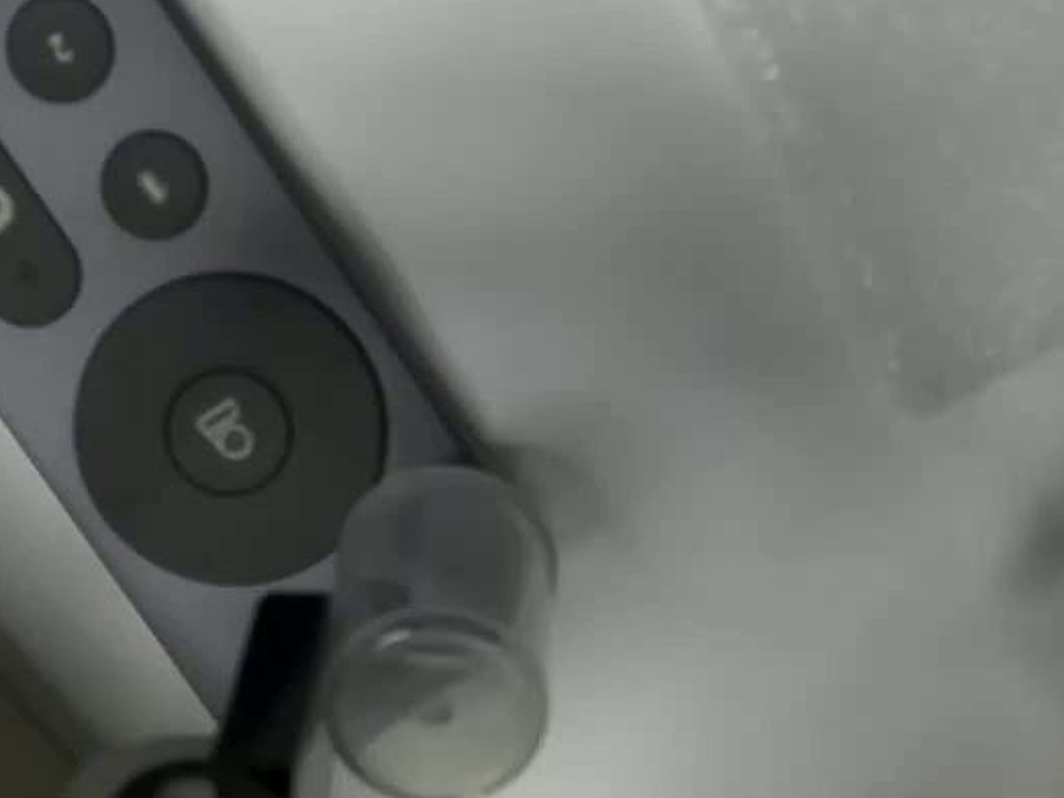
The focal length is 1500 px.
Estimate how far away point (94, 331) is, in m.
0.184
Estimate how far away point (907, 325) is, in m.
0.184
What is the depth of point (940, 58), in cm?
17.8
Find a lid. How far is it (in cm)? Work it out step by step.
Location: (433, 654)
Endpoints: (326, 633), (541, 637)
Size in the image = sqrt((541 - 326)**2 + (637 - 633)**2) = 215 px
Actual size ~ 2.1 cm
Distance from the camera = focal length * actual size / size in the image = 1500 * 2.1 / 215 = 14.7 cm
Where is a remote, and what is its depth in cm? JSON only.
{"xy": [1, 186], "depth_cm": 18.1}
